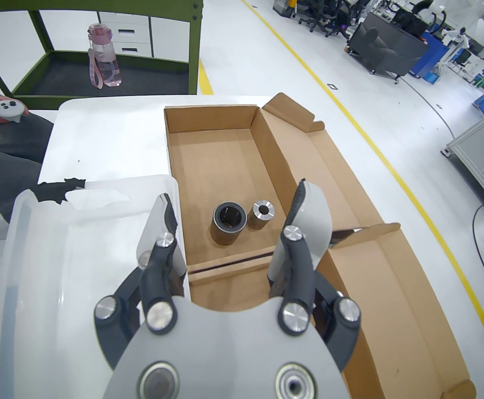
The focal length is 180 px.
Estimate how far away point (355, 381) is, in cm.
23.3
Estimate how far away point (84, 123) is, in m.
0.397
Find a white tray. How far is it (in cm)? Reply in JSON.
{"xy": [64, 257], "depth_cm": 26.7}
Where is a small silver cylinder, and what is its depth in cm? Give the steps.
Position in the image: (261, 212)
Endpoints: (253, 229), (268, 201)
Size in pixels = √((268 - 253)² + (229 - 201)²) = 32 px
True size ≈ 5.9 cm
Depth = focal length · true size / size in pixels = 180 · 5.9 / 32 = 33.2 cm
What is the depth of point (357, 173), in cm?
138.1
